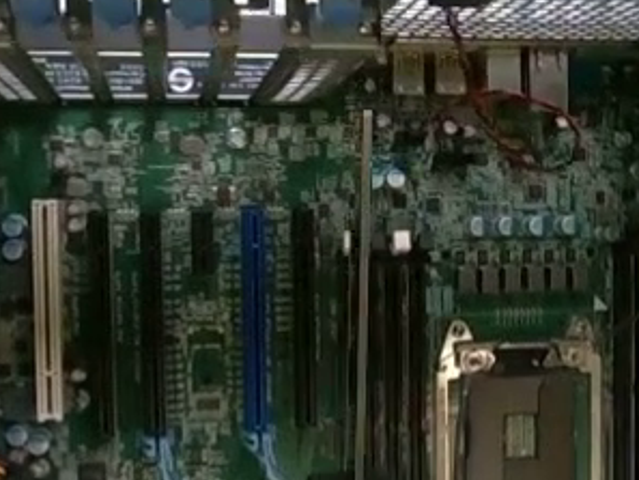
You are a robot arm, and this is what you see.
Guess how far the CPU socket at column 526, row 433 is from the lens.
The depth is 0.374 m.
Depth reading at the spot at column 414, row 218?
The spot at column 414, row 218 sits about 0.364 m away.
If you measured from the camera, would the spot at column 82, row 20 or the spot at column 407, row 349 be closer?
The spot at column 82, row 20 is the nearer one.
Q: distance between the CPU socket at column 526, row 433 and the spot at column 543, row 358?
approx 0.034 m
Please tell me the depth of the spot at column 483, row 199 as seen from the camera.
It's roughly 0.369 m from the lens.
